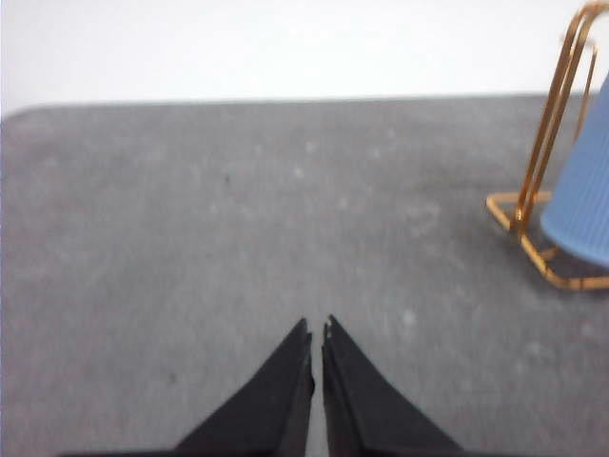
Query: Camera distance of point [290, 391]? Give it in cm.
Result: approx. 8.5 centimetres
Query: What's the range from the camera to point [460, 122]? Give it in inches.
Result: approx. 24.0 inches
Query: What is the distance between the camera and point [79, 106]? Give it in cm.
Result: approx. 68.4 centimetres
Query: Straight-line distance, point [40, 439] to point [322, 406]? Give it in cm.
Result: approx. 14.4 centimetres
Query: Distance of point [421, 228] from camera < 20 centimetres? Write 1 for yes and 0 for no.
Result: 0
